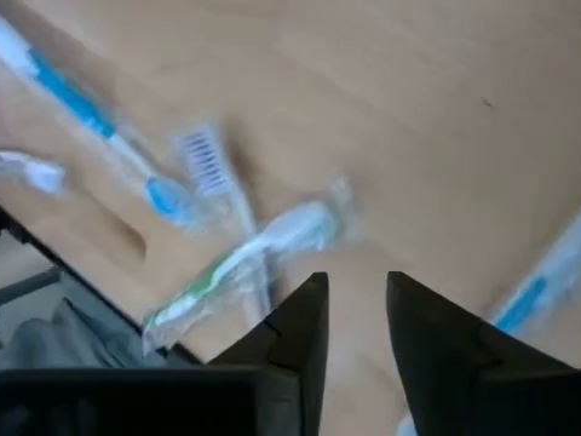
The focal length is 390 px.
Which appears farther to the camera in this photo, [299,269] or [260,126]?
[299,269]

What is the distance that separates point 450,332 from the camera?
6.7 cm

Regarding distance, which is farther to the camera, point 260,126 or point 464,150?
point 260,126

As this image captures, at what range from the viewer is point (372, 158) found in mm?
136

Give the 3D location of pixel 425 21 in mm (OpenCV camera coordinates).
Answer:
(38, -55, 107)

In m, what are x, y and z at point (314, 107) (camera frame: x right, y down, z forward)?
(0.009, -0.040, 0.140)

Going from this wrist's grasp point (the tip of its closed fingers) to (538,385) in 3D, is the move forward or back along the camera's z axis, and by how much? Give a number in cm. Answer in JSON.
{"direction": "back", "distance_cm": 6.6}

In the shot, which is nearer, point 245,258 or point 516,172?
point 516,172

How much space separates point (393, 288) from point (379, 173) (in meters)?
0.055

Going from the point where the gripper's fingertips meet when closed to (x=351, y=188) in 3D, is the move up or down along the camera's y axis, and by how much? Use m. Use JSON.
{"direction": "up", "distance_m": 0.030}

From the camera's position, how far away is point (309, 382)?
0.208 ft

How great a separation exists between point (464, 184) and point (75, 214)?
26.6 centimetres

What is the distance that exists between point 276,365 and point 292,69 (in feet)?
0.358

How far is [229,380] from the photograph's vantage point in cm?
3.4

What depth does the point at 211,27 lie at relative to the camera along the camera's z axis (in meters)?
0.148

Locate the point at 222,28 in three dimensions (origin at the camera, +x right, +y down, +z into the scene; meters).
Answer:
(-0.025, -0.070, 0.146)

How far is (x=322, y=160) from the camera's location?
0.148 m

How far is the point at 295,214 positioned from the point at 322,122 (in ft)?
0.116

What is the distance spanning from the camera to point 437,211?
13.1 centimetres

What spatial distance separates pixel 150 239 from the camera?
0.246m

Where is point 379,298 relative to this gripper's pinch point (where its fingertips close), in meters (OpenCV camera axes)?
(0.020, 0.015, 0.056)

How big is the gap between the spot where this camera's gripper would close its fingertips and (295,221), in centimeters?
4.8

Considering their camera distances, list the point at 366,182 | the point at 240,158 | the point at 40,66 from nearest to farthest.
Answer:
1. the point at 366,182
2. the point at 240,158
3. the point at 40,66

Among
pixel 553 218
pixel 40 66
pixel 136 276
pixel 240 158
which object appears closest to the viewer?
pixel 553 218

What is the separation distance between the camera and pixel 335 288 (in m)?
0.176

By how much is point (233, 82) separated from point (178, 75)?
30mm
